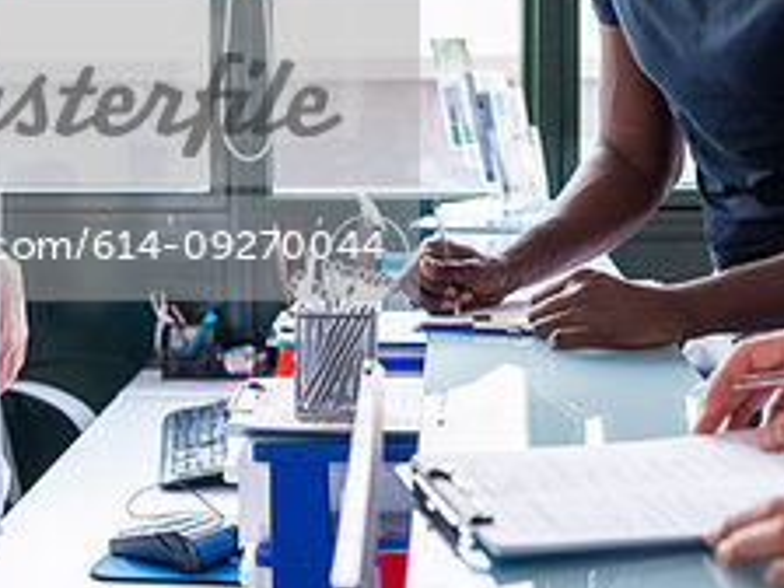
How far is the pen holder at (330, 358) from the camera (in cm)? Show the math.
Edge pixels: (335, 308), (335, 423)
Physical size ~ 12.7 cm
Size in pixels = 423 - 308 = 115 px
Focal length ~ 1540 px
Distance from the camera = focal length * physical size / size in pixels = 1540 * 12.7 / 115 = 170.1 cm
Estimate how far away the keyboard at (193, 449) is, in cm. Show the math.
Edge pixels: (194, 403), (194, 486)
Physical size ~ 14.8 cm
Size in pixels = 486 - 403 = 83 px
Distance from the camera = focal length * physical size / size in pixels = 1540 * 14.8 / 83 = 274.6 cm
